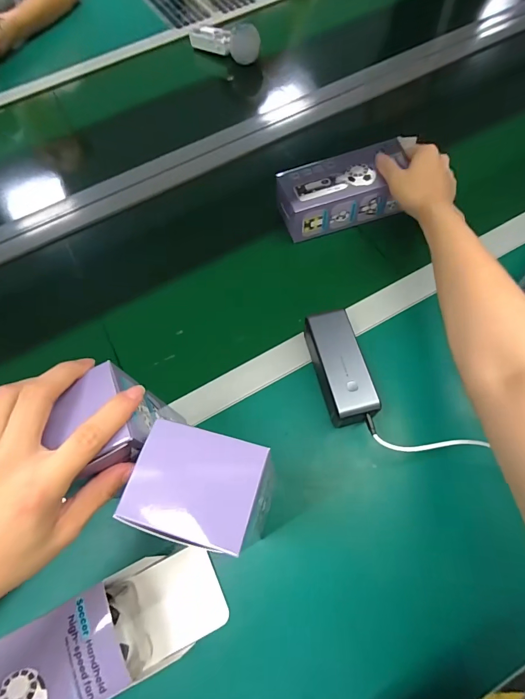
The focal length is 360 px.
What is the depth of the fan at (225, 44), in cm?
74.6
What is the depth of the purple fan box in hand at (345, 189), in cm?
52.4
